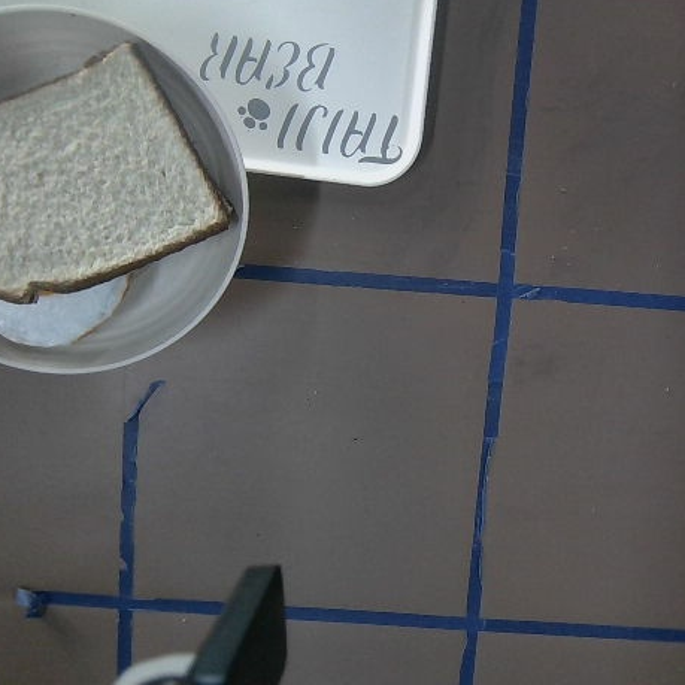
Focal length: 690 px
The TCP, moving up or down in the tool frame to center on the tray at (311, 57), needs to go 19.7 centimetres up.
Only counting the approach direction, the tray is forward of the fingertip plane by 30.6 centimetres.
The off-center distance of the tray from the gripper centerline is 9.4 centimetres left.
